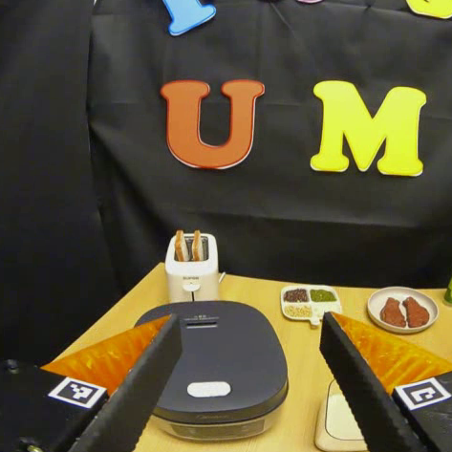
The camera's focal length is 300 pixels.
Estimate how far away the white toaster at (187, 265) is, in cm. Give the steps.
Actual span ≈ 11.7 cm
Edges: (164, 267), (218, 264)
Span in the image = √((218 - 164)² + (267 - 264)²) = 54 px
Distance from the camera = focal length × actual span / span in the image = 300 × 11.7 / 54 = 65.0 cm
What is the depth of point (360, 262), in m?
0.90
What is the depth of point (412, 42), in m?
0.75
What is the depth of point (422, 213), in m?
0.85
